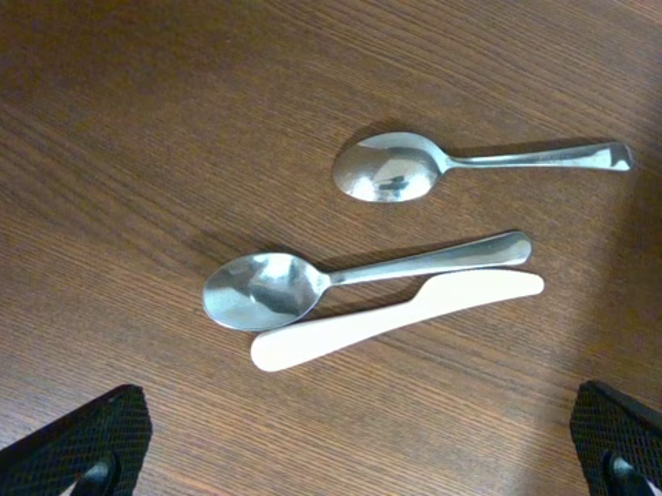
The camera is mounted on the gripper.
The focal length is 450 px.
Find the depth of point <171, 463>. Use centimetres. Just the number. 24.4
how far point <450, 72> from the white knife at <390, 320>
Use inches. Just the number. 6.3
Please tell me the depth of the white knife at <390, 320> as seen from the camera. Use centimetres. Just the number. 25.4
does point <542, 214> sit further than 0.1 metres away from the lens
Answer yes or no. Yes.
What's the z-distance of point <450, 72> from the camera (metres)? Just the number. 0.279
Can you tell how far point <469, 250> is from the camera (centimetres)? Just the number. 26.2
